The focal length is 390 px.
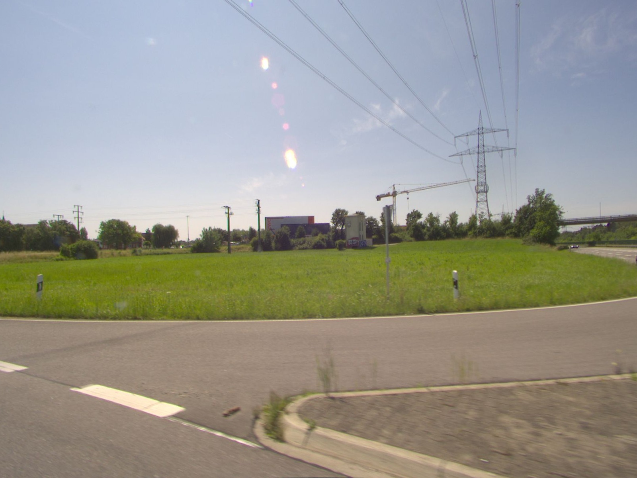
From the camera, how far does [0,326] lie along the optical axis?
27.5ft

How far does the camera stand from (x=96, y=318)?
9.29 metres

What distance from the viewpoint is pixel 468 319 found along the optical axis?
8.83m

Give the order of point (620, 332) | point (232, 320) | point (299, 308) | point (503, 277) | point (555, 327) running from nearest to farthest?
1. point (620, 332)
2. point (555, 327)
3. point (232, 320)
4. point (299, 308)
5. point (503, 277)

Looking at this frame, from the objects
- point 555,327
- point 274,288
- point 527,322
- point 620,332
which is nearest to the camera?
point 620,332

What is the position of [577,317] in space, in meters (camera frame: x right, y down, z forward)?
(5.87, 1.71, 8.86)

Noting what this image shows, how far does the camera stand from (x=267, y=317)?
9.37 meters

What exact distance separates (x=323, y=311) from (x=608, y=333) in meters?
5.87

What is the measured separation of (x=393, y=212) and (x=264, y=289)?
8.48m

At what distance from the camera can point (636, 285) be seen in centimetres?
1506

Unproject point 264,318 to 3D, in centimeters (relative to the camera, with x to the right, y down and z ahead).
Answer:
(-128, 184, 931)

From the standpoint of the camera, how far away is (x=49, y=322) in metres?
8.78

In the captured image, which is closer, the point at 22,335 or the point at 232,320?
the point at 22,335

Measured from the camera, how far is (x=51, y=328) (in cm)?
804

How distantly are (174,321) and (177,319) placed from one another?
0.48 meters

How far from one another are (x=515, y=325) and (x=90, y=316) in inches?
383

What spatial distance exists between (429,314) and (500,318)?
1661 millimetres

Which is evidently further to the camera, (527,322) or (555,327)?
(527,322)

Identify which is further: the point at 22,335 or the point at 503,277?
the point at 503,277

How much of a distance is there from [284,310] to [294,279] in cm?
1297

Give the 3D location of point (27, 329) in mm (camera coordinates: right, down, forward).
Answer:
(-5995, 1779, 8000)

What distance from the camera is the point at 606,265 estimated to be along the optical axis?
2875cm

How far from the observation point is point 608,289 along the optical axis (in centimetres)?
1307
